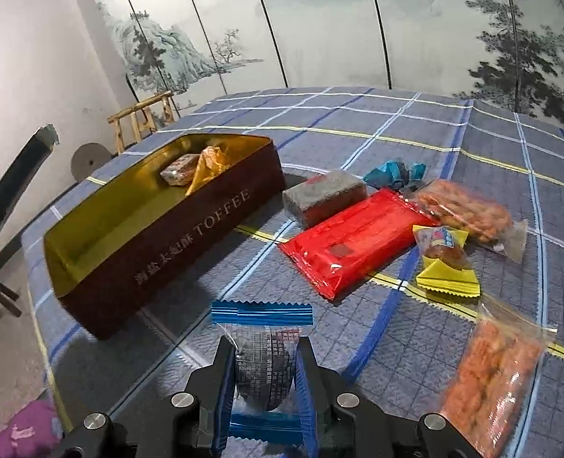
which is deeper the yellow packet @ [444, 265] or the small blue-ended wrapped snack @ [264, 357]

The yellow packet

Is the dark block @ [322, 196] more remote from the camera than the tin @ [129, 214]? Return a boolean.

False

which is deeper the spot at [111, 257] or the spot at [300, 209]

The spot at [300, 209]

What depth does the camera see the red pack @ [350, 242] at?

19.6 cm

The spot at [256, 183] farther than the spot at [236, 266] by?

4.5 cm

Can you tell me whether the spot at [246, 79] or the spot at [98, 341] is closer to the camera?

The spot at [98, 341]

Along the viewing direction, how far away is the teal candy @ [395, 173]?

23.3 cm

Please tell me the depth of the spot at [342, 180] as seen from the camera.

23.4 cm

